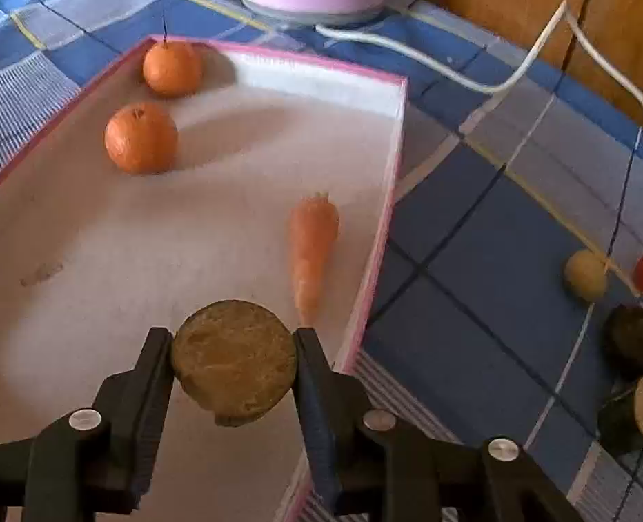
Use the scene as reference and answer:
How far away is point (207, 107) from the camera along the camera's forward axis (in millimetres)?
255

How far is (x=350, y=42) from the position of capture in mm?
327

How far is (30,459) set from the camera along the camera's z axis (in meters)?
0.056

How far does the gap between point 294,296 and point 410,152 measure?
127 mm

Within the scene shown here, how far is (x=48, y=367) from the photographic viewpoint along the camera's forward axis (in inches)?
5.81

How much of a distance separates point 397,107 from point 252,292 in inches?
5.87

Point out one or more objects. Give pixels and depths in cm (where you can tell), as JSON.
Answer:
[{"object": "checked cloth", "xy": [482, 201], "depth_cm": 24.1}, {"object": "carrot", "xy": [313, 252], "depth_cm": 18.1}, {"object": "pale small fruit", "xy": [586, 274], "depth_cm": 20.4}, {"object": "pink-edged tray", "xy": [379, 228]}, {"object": "round cut slice", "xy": [235, 360], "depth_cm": 10.7}]

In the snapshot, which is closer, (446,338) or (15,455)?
(15,455)

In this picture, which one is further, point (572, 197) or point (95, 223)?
point (572, 197)

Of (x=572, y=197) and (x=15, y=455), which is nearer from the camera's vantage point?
(x=15, y=455)

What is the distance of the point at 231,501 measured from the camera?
0.133 meters

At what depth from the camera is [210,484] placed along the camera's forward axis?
0.444ft

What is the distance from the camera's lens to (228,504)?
0.132 metres

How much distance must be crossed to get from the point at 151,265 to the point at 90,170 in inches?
3.23

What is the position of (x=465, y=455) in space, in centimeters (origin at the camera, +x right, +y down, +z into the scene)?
(3.2, 4.0, 7.9)

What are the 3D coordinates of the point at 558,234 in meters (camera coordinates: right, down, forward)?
(0.151, -0.013, 0.238)

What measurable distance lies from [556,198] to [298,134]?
7.02 inches

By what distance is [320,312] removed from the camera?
17.8 cm
